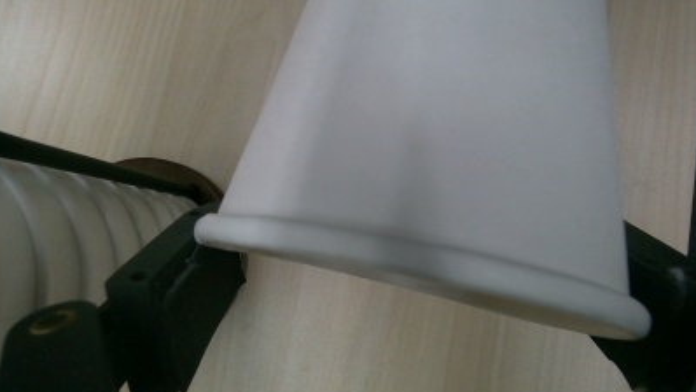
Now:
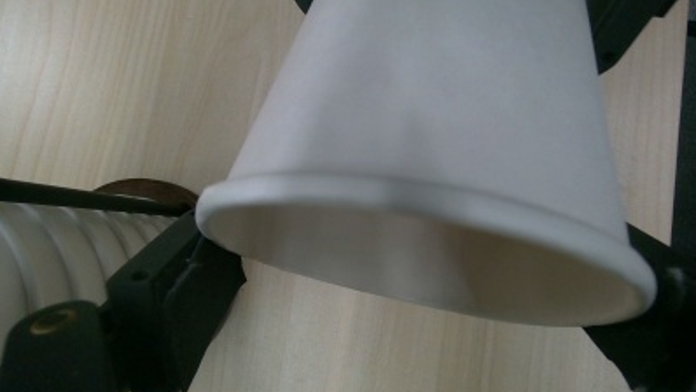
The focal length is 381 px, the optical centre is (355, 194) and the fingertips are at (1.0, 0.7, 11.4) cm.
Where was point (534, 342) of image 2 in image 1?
[546, 337]
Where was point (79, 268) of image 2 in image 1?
[89, 235]
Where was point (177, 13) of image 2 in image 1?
out of view
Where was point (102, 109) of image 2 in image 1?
[113, 86]
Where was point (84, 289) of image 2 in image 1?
[94, 260]
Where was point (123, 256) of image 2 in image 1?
[133, 229]
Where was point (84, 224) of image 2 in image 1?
[95, 193]
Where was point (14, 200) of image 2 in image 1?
[24, 160]
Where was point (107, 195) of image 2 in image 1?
[118, 166]
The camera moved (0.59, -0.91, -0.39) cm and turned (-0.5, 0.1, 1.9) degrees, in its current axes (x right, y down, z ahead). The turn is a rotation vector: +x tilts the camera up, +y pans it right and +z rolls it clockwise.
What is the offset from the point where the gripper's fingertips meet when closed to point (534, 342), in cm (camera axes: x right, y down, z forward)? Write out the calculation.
In image 1: (546, 337)
Lens distortion: small
With the camera's turn undone = (546, 337) rotated by (0.5, -0.1, -1.9) degrees = (549, 327)
Shift in x = 549 - 534 = 15 px
Pixels from centre = 549 - 355 = 194 px
Depth = (focal length × move right - pixels from centre × move ahead) / shift = (381 × 0.59 - 194 × (-0.39)) / 15 = (224.79 - (-75.66)) / 15 = 300.45 / 15 = 20.0 cm
Right of the camera = (x - centre x) × depth / focal length = (534 - 355) × 20.0 / 381 = 9.4 cm
Down from the camera = (y - centre y) × depth / focal length = (342 - 194) × 20.0 / 381 = 7.8 cm
Offset = (right, down, depth) - fingertips = (9.4, 7.8, 20.0) - (1.0, 0.7, 11.4) = (8.4, 7.1, 8.6) cm
If I closed now, would that point be between the fingertips? no
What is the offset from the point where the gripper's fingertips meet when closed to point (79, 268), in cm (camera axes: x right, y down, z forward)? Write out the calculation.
In image 1: (89, 235)
Lens distortion: small
With the camera's turn undone = (89, 235) rotated by (0.5, -0.1, -1.9) degrees = (90, 240)
Shift in y = 240 - 268 = -28 px
Pixels from centre = 240 - 194 = 46 px
Depth = (focal length × move down - pixels from centre × move ahead) / shift = (381 × (-0.91) - 46 × (-0.39)) / (-28) = (-346.71 - (-17.94)) / (-28) = -328.77 / (-28) = 11.7 cm
Right of the camera ≈ -8.6 cm
Down from the camera ≈ 2.3 cm
Offset = (right, down, depth) - fingertips = (-8.6, 2.3, 11.7) - (1.0, 0.7, 11.4) = (-9.6, 1.6, 0.3) cm
If I closed now, would that point be between the fingertips? no
